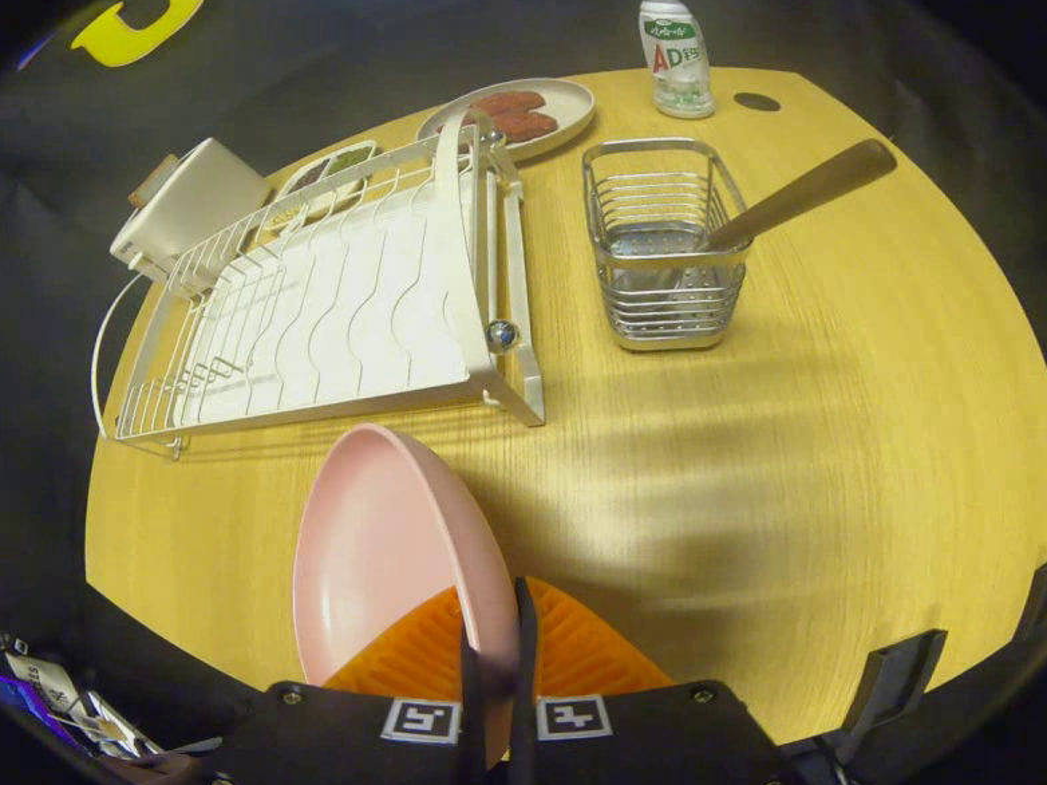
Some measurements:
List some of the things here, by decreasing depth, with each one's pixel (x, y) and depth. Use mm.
1. white plate: [572, 105], 366 mm
2. white dish rack: [396, 283], 330 mm
3. metal wire basket: [652, 205], 242 mm

